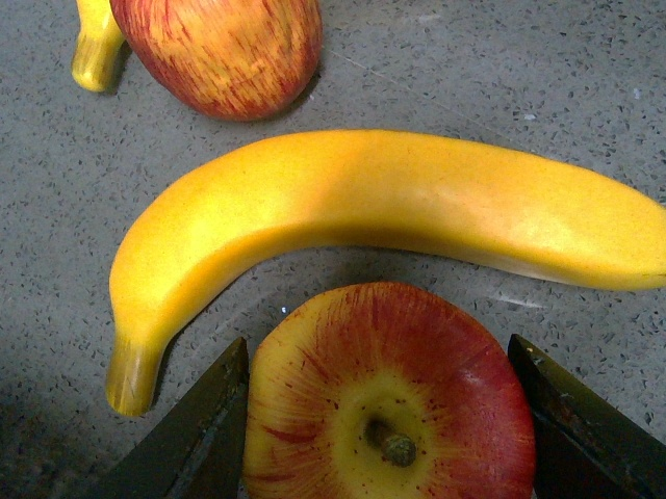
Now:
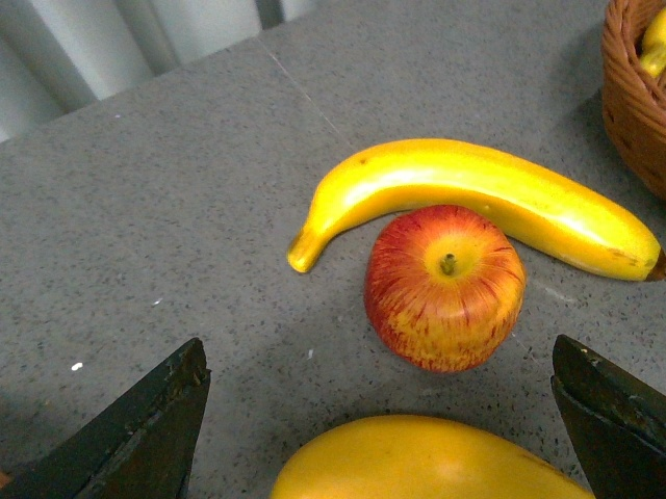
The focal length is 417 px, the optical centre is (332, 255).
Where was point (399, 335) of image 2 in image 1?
[173, 65]
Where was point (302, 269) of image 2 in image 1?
[96, 85]
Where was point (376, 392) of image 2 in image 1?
hidden
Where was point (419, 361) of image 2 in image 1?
[226, 100]
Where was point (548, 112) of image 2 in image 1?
out of view
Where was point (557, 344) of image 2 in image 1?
on the gripper
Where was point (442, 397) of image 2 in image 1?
hidden
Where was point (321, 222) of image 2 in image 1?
[94, 23]
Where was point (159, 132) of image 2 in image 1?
out of view
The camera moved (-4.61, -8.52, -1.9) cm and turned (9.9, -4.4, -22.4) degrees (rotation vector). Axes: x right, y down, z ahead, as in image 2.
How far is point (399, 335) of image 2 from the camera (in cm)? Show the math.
In image 1: (173, 65)
Lens distortion: small
With the camera's turn undone = (173, 65) rotated by (-9.9, 4.4, 22.4) degrees = (281, 112)
Shift in y = 112 - 335 = -223 px
Pixels from centre = 112 - 255 = -143 px
Depth = (focal length · move down - pixels from centre · move ahead) / shift = (417 · (-8.52) - (-143) · (-1.9)) / (-223) = (-3552.84 - 271.7) / (-223) = -3824.54 / (-223) = 17.2 cm
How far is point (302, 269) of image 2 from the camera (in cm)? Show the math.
In image 1: (96, 85)
Lens distortion: small
With the camera's turn undone = (96, 85) rotated by (-9.9, 4.4, 22.4) degrees = (210, 104)
Shift in y = 104 - 269 = -165 px
Pixels from centre = 104 - 255 = -151 px
Depth = (focal length · move down - pixels from centre · move ahead) / shift = (417 · (-8.52) - (-151) · (-1.9)) / (-165) = (-3552.84 - 286.9) / (-165) = -3839.74 / (-165) = 23.3 cm
